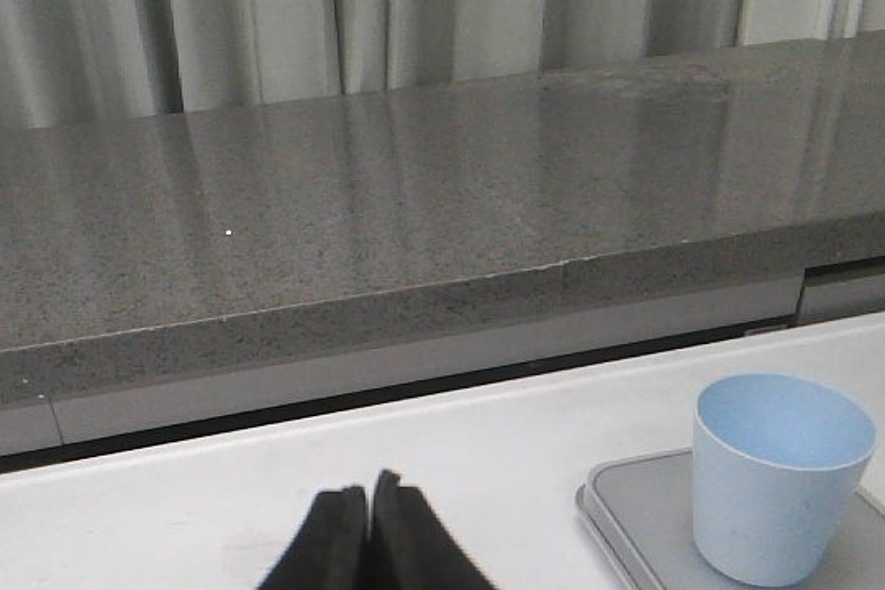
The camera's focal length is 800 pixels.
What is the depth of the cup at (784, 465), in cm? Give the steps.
True span ~ 9.9 cm
Endpoints: (784, 376), (784, 585)
Span in the image = 585 - 376 = 209 px
Distance from the camera = focal length * true span / span in the image = 800 * 9.9 / 209 = 37.9 cm
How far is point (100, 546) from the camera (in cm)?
49.4
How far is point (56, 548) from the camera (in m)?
0.495
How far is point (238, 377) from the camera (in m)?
0.574
